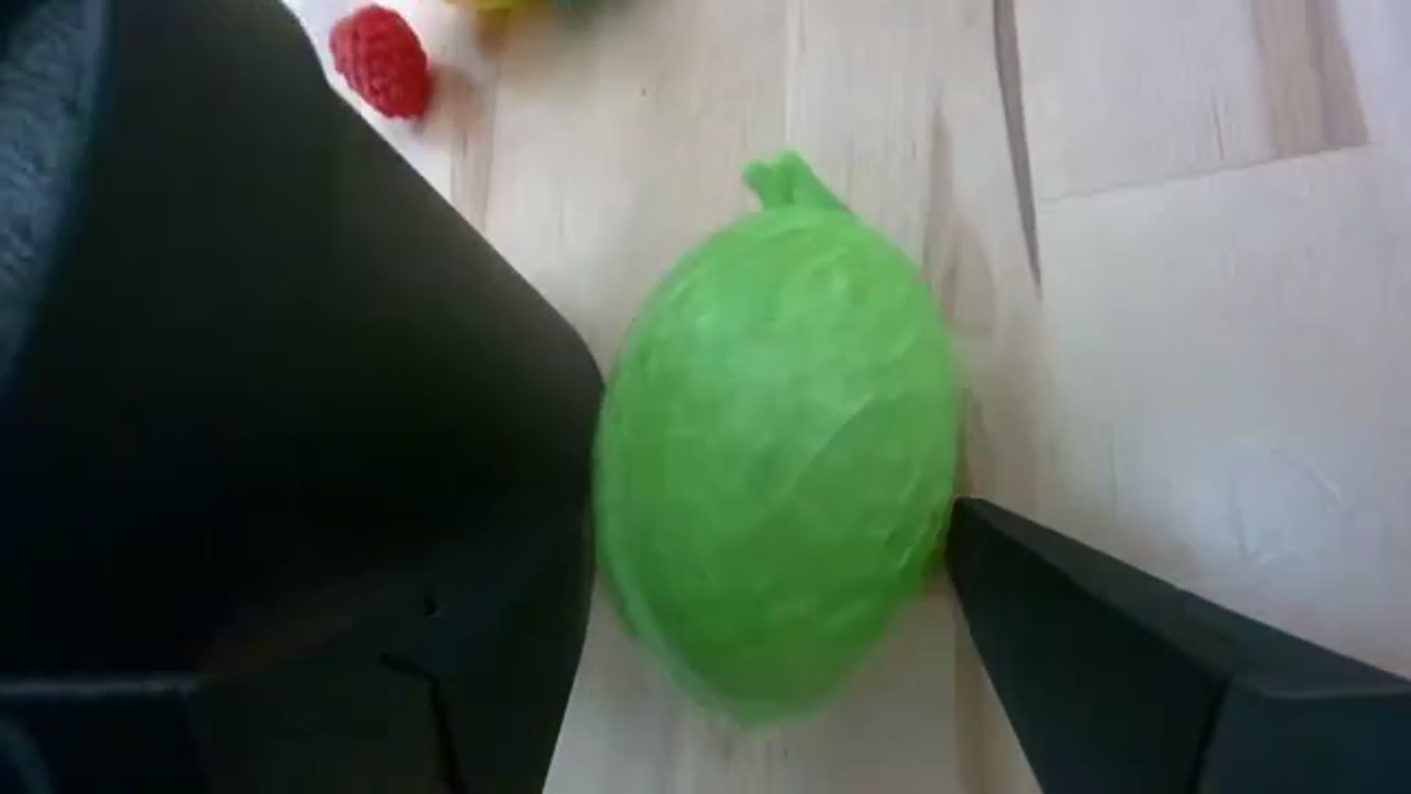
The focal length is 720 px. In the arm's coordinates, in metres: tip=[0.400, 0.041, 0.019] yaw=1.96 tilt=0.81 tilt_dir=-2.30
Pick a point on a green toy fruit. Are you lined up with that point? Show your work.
Green toy fruit: at (770, 451)
Going straight down, the gripper lands at: (777, 528)
Error right in the picture ≈ 0.006 m
Error up in the picture ≈ 0.006 m
Picture right, in the arm's axes = (cos(yaw), sin(yaw)) = (cos(1.96), sin(1.96)) = (-0.379, 0.925)
Picture up, in the arm's axes = (-sin(yaw), cos(yaw)) = (-0.925, -0.379)
Move = error right × picture right + error up × picture up = 0.006 × (-0.379, 0.925) + 0.006 × (-0.925, -0.379) = (-0.008, 0.003) m
New position = tip + move = (0.400, 0.041) + (-0.008, 0.003) = (0.392, 0.044) m
Length of the move = √((-0.008)² + 0.003²) = 0.009 m
Lined up (within 0.02 m)? 0.009 < 0.02, so yes
